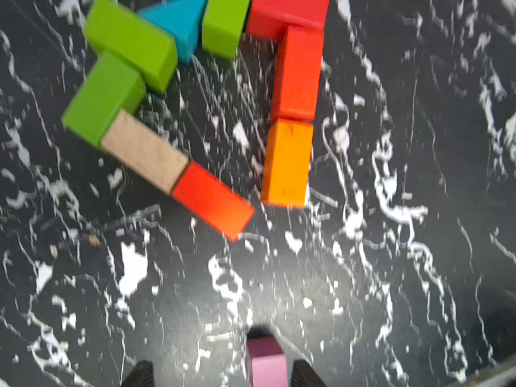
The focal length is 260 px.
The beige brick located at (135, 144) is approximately 3.0 centimetres in width.
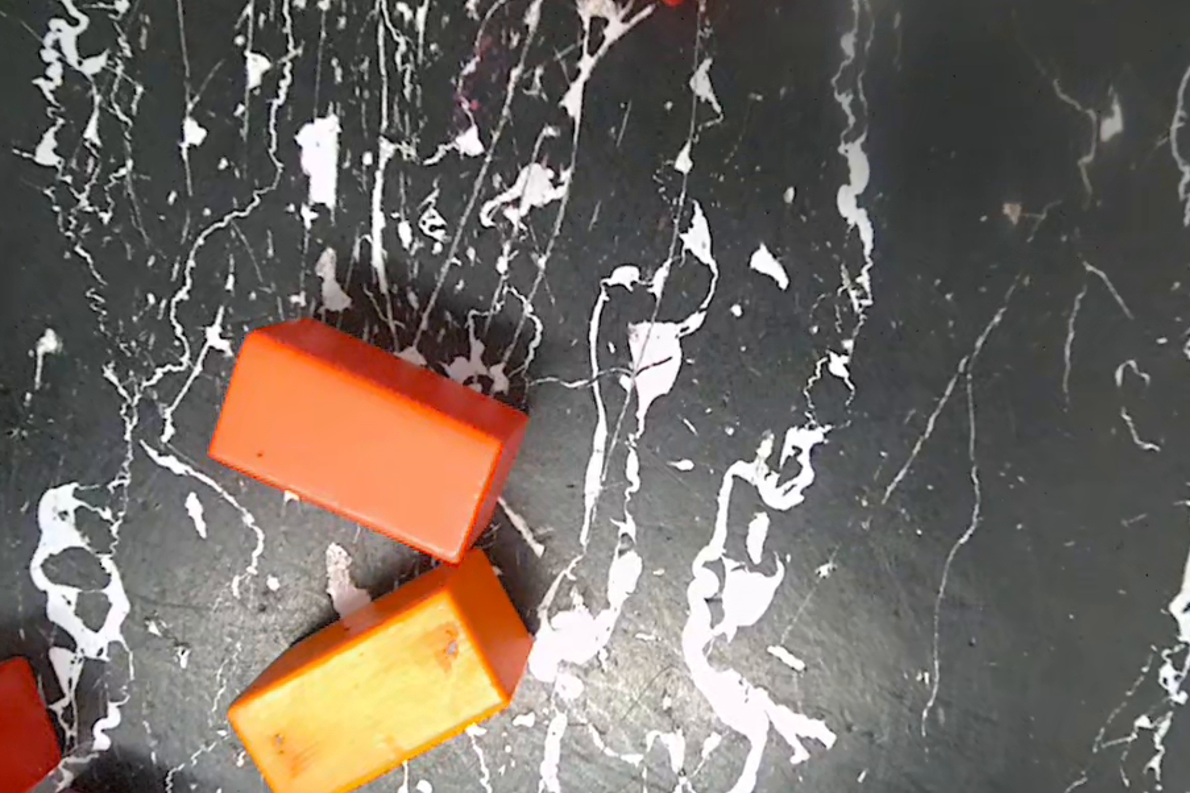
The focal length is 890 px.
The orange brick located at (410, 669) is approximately 3.4 centimetres in width.
